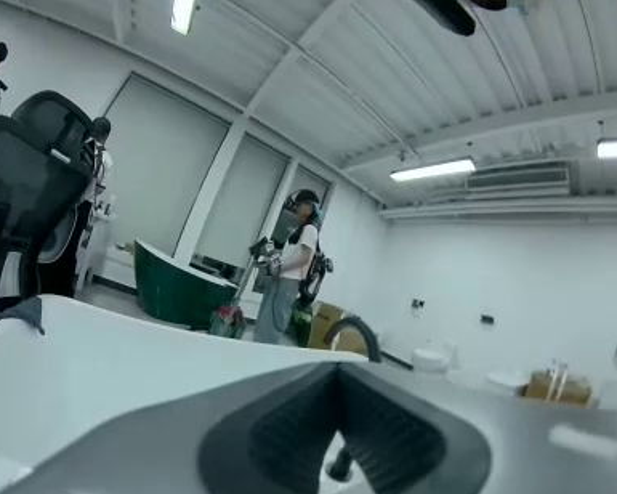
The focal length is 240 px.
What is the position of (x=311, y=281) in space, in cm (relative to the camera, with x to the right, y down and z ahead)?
(2.3, 25.8, 178.7)

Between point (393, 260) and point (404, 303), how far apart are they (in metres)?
0.81

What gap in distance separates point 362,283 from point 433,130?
2.74 m

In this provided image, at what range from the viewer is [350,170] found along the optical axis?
346.9 cm

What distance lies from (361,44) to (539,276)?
3191mm

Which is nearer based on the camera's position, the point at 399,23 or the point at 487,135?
the point at 399,23

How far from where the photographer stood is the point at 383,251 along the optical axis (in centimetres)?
433.3

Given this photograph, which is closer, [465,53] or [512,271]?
[465,53]

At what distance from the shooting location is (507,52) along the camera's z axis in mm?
1123

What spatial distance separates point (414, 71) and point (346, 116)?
3.473 feet

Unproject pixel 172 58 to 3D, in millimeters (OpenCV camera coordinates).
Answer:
(-1661, -2212, 2246)

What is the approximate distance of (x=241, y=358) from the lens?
78.4 centimetres

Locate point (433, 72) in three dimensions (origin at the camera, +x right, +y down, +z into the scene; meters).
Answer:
(1.046, -1.498, 1.630)

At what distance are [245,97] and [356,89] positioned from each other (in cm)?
146.3

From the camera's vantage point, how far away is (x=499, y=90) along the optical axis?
147.1 cm

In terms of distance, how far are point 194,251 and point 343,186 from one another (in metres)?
2.48

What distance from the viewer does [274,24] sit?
1662 mm

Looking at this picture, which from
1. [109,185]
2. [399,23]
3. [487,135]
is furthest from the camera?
[109,185]

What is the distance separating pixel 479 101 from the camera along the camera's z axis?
1.68m

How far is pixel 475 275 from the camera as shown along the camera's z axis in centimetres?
286.9

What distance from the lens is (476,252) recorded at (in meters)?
2.94

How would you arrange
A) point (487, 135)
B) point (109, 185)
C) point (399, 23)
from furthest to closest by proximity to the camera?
point (109, 185) → point (487, 135) → point (399, 23)

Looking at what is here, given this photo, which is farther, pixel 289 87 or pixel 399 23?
pixel 289 87
